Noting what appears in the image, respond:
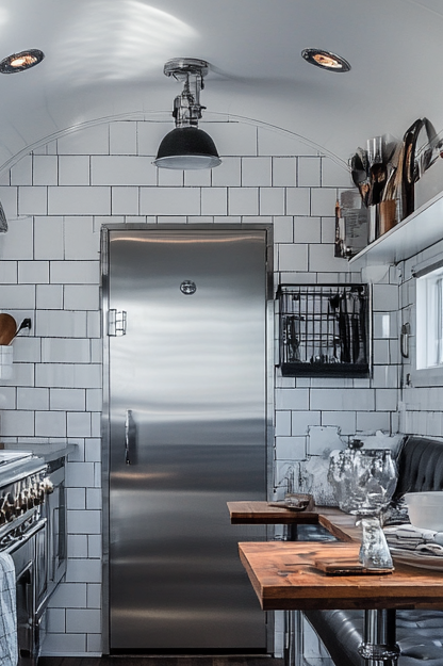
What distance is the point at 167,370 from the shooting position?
4983 mm

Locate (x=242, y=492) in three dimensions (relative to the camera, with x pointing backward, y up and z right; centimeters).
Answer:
(-496, -78, 10)

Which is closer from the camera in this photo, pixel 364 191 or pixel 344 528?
pixel 344 528

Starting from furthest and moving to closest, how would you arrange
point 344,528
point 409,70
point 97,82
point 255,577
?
point 97,82 → point 409,70 → point 344,528 → point 255,577

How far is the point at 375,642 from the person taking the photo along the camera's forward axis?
2184 millimetres

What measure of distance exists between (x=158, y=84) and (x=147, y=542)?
7.11ft

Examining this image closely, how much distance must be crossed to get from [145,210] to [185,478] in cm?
134

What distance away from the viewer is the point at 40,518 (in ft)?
12.9

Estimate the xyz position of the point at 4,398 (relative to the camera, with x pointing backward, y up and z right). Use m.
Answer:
(-4.98, -0.32, -1.07)

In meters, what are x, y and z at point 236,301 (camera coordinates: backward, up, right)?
(-5.03, 0.16, 0.08)

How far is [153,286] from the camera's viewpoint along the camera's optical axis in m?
5.01

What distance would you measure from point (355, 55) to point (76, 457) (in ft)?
7.53

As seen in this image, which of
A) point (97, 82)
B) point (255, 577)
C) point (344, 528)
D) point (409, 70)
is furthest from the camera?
point (97, 82)

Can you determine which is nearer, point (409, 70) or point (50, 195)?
point (409, 70)

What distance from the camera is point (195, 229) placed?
5.04 m

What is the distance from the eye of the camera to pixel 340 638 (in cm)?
294

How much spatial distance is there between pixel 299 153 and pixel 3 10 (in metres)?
1.97

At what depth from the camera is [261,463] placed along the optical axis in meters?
4.98

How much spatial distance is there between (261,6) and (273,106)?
1.13 meters

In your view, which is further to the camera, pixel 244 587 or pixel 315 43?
pixel 244 587

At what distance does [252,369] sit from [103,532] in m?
1.08

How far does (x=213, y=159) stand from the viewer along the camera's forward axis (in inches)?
169

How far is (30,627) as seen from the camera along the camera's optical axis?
3.62 metres
